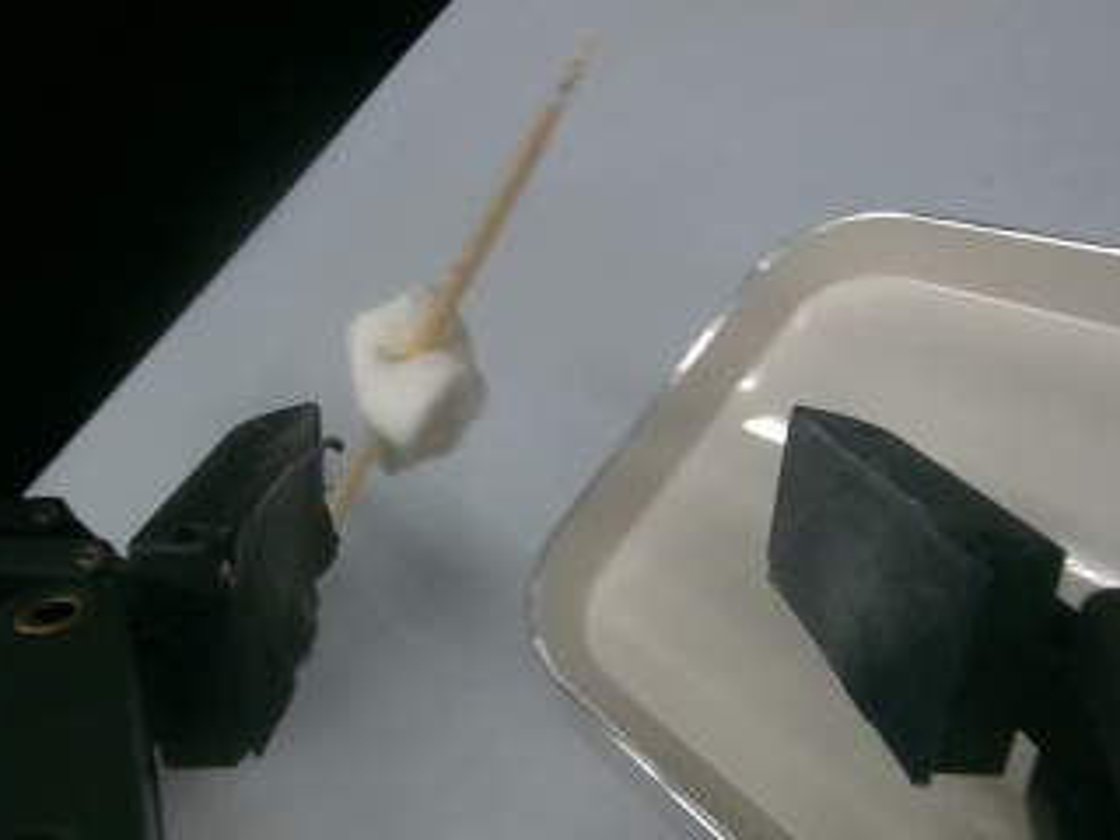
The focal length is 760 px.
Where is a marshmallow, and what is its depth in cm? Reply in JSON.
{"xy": [421, 393], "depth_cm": 9.7}
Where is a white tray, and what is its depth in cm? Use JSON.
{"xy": [1020, 344], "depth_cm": 18.2}
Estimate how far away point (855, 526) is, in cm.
8.5
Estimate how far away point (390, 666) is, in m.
0.237
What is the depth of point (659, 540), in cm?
20.8
